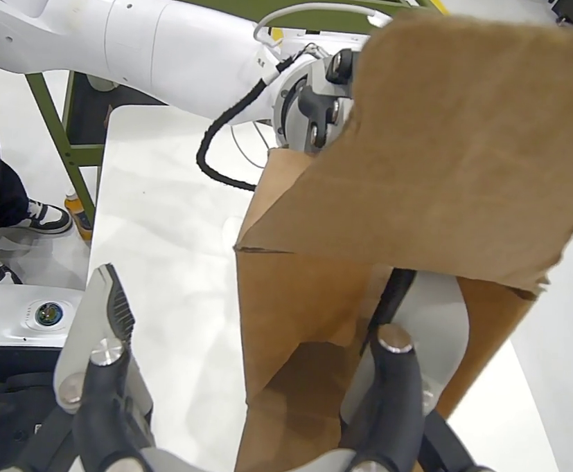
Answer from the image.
the spot at (411, 377) observed depth:
7.6 cm
estimated depth of the spot at (219, 421):
36.9 cm
depth to the spot at (201, 1):
51.4 cm
the spot at (387, 443) camera depth:
6.4 cm
the spot at (175, 432) range from camera:
35.5 cm
